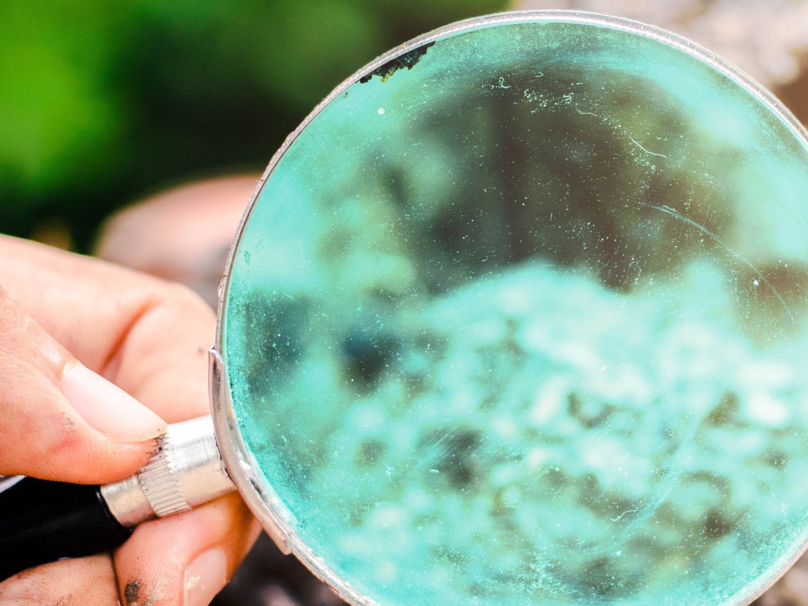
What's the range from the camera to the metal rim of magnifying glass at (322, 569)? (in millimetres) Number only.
160
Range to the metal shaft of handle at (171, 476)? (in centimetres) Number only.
16.3
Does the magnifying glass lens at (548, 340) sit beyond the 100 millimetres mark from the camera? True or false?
true
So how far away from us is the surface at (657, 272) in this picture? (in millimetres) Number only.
157
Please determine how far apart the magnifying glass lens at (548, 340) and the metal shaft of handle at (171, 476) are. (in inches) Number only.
1.9
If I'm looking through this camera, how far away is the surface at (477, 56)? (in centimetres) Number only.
15.7
